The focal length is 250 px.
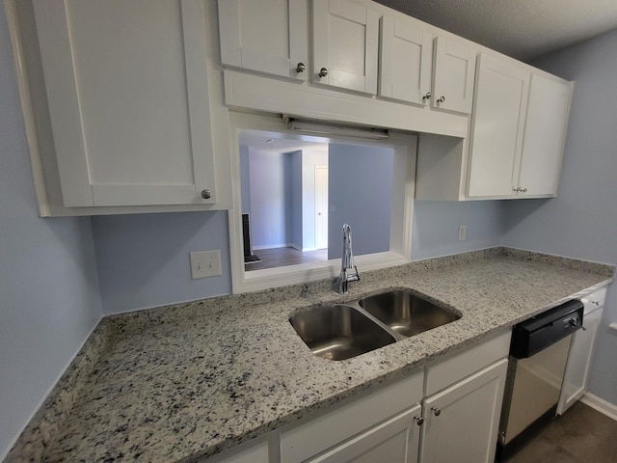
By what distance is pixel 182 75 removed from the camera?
73 centimetres

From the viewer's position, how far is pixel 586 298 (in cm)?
148

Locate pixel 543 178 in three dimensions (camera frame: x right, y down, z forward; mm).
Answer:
(1609, -360, 1721)

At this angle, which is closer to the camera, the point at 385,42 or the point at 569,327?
the point at 385,42

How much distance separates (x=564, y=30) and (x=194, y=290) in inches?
100

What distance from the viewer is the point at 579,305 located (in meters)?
1.37

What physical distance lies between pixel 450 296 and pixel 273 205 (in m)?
5.69

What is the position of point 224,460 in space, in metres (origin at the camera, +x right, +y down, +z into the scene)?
(-0.21, 0.56, 0.62)

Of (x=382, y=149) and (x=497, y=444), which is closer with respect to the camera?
(x=497, y=444)

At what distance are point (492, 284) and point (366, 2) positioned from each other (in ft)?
5.18

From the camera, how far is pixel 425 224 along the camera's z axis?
171 centimetres

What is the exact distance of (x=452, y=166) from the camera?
139 centimetres

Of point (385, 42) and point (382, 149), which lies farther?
point (382, 149)

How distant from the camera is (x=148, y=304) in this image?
3.42 feet

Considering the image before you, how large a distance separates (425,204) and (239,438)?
1591 millimetres

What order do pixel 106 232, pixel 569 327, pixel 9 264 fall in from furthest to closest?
1. pixel 569 327
2. pixel 106 232
3. pixel 9 264

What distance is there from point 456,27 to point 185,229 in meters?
1.88

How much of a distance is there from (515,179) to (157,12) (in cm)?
194

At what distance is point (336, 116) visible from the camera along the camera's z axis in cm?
98

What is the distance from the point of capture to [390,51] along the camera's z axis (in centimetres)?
104

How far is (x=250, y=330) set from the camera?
1015 mm

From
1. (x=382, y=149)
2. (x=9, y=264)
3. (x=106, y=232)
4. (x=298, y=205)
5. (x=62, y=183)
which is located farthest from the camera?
(x=298, y=205)

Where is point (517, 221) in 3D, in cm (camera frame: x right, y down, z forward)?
(171, -8, 206)
